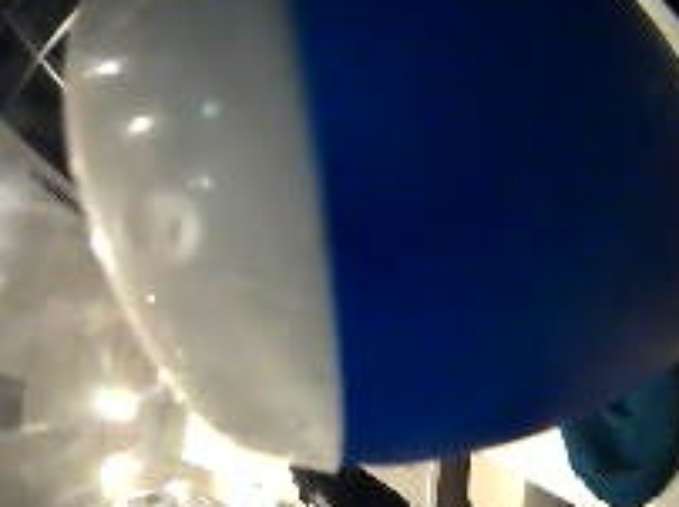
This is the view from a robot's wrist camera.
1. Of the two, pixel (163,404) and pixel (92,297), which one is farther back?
The more distant is pixel (163,404).
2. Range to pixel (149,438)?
Somewhere near 2.14 metres.
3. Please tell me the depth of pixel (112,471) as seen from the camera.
Approximately 1.41 metres.
